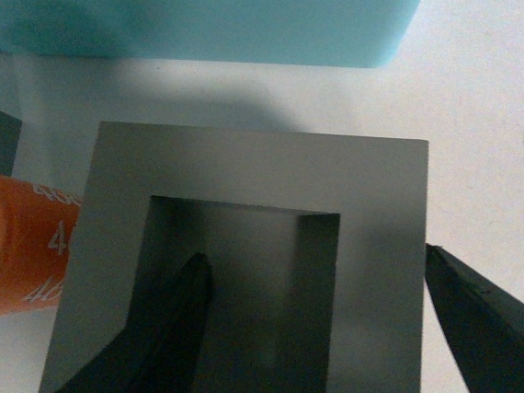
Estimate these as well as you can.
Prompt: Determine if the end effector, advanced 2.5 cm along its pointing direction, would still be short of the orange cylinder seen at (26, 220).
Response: No.

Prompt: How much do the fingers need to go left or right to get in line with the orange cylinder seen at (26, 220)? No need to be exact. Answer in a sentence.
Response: Measured sideways from the fingers, the position of the orange cylinder seen at (26, 220) is 8 cm left.

